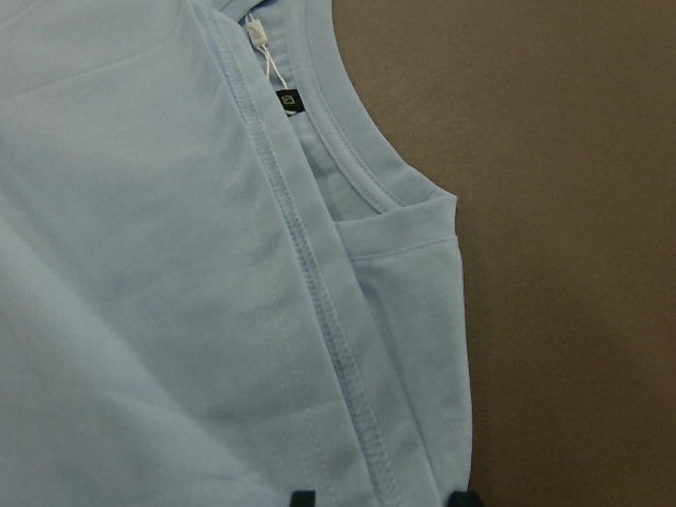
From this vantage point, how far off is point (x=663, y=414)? Roughly 15.5 centimeters from the viewpoint.
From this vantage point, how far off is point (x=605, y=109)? Roughly 20.8 centimeters from the viewpoint.
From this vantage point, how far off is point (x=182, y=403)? Roughly 18.1 centimeters from the viewpoint.
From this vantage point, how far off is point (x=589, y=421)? Roughly 15.8 centimeters from the viewpoint.
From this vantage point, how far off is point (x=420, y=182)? Roughly 20.6 centimeters from the viewpoint.
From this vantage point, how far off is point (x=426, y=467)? Roughly 15.9 centimeters from the viewpoint.
